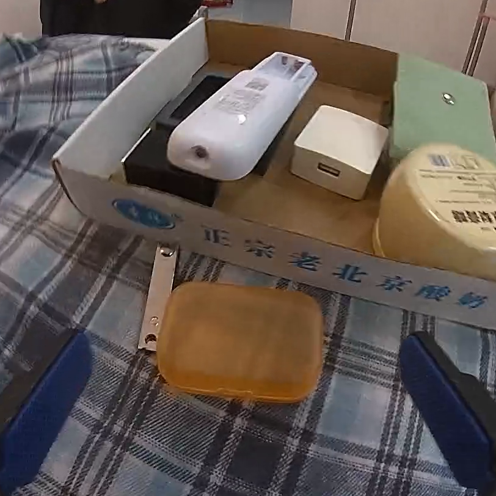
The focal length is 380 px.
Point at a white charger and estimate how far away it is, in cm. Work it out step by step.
Location: (340, 146)
Endpoints: (300, 134), (376, 166)
Size in the image = sqrt((376 - 300)**2 + (166 - 134)**2) = 82 px
True size ~ 4.4 cm
Depth = focal length * true size / size in the image = 380 * 4.4 / 82 = 20.4 cm
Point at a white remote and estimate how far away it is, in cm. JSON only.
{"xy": [221, 141], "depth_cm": 15.3}
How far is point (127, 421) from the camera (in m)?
0.12
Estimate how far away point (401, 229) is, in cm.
14.2
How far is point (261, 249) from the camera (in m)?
0.15
